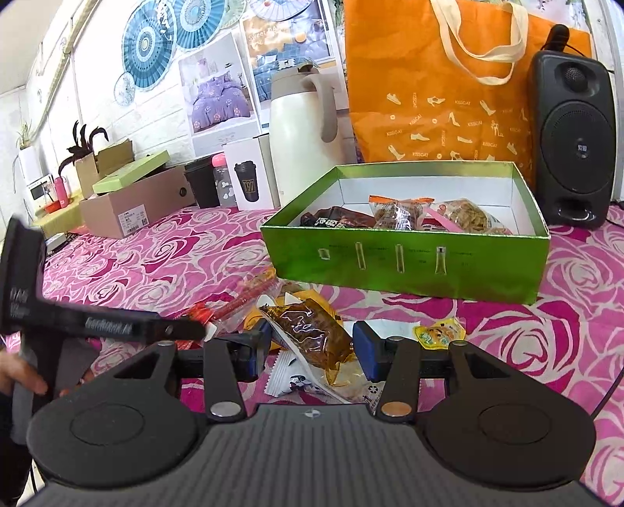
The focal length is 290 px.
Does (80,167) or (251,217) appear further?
(80,167)

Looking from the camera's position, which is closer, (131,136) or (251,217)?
(251,217)

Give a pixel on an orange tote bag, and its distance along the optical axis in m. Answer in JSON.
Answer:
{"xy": [440, 89], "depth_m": 0.345}

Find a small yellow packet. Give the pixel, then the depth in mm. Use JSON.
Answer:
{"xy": [438, 331], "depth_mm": 200}

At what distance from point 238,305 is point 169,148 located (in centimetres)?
67.8

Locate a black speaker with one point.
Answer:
(573,144)

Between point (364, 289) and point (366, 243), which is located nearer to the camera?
point (366, 243)

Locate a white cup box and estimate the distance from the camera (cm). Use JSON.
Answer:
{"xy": [247, 177], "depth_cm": 55.0}

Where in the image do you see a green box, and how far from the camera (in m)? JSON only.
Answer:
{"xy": [405, 269], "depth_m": 0.246}

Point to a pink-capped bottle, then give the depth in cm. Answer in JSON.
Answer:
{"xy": [224, 183], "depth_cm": 62.2}

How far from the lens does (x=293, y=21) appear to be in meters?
0.43

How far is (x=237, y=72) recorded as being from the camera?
532 millimetres

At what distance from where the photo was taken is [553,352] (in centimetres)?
15.2

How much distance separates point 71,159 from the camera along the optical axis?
0.73 meters

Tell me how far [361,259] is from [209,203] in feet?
1.76

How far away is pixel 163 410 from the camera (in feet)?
0.17

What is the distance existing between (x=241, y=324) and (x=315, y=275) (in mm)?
93

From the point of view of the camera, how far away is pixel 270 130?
0.47 m

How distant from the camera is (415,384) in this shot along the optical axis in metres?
0.07

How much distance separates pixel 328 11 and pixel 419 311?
517mm

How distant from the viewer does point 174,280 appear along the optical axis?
359 mm

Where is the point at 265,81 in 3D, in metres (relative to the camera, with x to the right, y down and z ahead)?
(-0.101, -0.359, 0.524)

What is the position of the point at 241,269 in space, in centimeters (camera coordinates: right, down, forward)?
(-9.0, 1.9, 35.3)
